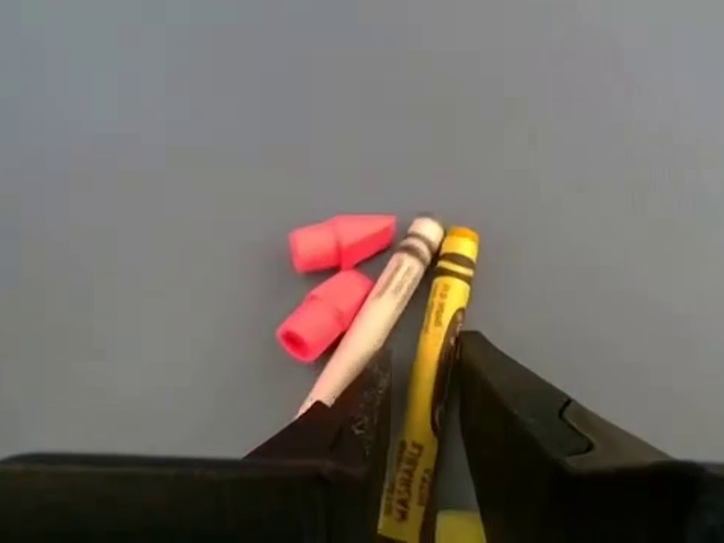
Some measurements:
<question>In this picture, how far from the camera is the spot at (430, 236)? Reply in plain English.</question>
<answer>The distance from the camera to the spot at (430, 236) is 10.5 centimeters.</answer>
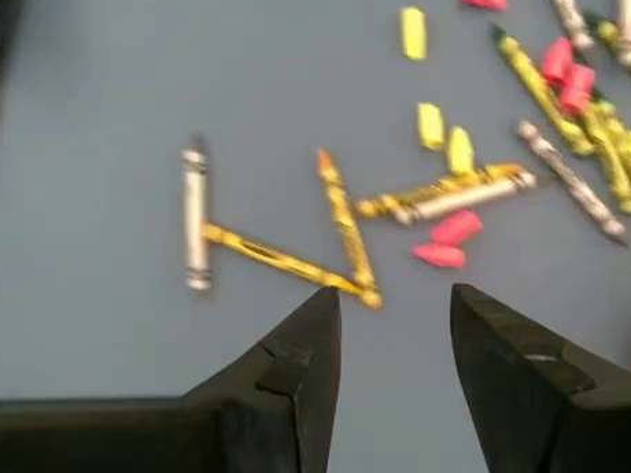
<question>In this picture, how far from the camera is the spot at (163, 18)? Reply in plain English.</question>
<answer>The distance from the camera to the spot at (163, 18) is 27.0 centimeters.</answer>
